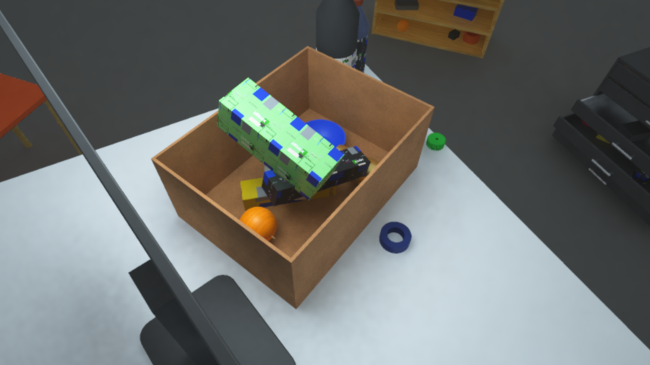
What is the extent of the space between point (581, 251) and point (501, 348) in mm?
1329

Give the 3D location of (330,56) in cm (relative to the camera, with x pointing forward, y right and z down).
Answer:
(87.1, 1.2, -26.2)

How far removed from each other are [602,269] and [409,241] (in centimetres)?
136.4

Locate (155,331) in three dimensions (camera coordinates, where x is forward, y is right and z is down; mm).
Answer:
(665, -269, 238)

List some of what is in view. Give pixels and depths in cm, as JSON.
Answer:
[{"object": "box", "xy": [277, 138], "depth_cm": 64.6}, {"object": "gear", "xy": [436, 141], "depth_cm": 91.9}]

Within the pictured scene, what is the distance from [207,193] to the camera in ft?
2.760

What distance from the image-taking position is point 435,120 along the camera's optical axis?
2.207m

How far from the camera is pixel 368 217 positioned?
78.1 centimetres

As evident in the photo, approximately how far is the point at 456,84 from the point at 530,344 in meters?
1.953

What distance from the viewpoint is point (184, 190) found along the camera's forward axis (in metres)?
0.672

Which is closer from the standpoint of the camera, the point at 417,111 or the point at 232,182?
the point at 417,111

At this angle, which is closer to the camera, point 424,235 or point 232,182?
point 424,235

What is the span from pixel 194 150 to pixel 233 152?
11.0 cm

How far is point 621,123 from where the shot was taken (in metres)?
1.954

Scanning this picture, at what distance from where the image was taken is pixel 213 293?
27.79 inches

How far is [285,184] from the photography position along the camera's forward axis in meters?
0.685

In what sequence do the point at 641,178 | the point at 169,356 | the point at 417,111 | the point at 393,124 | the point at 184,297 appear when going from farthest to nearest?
the point at 641,178, the point at 393,124, the point at 417,111, the point at 169,356, the point at 184,297

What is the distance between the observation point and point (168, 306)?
0.424m
